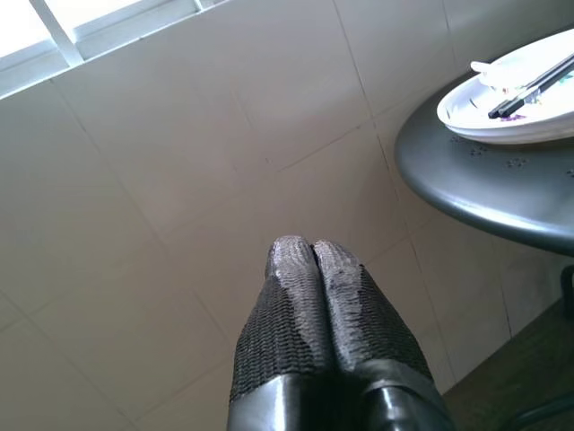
Input: Which of the surface at column 213, row 252 or the surface at column 178, row 94 is the shorter distance from the camera?
Output: surface at column 178, row 94
Input: How far is the surface at column 477, row 127 from where the picture was taken, in millimeters?
Output: 335
Input: Is the surface at column 164, row 123 or is the surface at column 348, row 118 the farther one from the camera?
Output: surface at column 348, row 118
Input: What's the distance from my viewpoint to the surface at column 266, row 95, in millimeters?
Output: 514
Input: What's the z-distance of the surface at column 254, row 114 from the camera, in millimeters?
Output: 513
Input: Based on this photo, what's the distance between the surface at column 348, row 118 and the surface at column 164, row 123, in millimeters?
Output: 278
Input: Work out how far the surface at column 178, row 94 is from the surface at column 213, row 252. Use millimeters.
Output: 225
